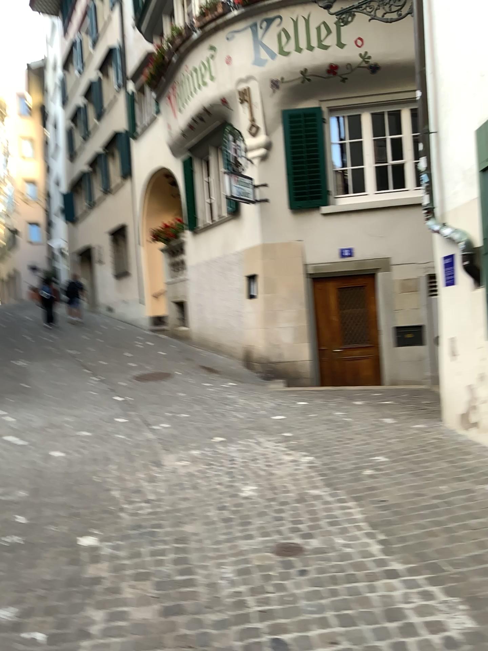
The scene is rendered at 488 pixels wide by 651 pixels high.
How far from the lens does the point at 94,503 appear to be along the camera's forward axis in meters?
3.65

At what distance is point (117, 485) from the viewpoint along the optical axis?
13.0ft

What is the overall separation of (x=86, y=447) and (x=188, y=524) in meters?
1.86

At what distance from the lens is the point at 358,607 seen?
230cm

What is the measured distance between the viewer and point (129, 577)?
2.68 metres

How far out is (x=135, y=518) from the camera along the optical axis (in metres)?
3.38

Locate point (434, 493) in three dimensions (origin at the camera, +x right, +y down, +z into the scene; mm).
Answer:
(1211, 1104, 3438)

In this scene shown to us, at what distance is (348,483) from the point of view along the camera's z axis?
3773mm

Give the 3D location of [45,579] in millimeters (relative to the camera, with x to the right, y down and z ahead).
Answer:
(-967, 1282, 2670)

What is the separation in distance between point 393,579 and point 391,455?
1.93m

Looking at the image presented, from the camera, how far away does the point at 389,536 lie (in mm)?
2893

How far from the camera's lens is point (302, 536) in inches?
118

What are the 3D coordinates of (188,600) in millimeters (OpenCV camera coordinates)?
(-249, 1277, 2469)

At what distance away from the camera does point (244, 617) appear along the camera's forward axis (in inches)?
91.7
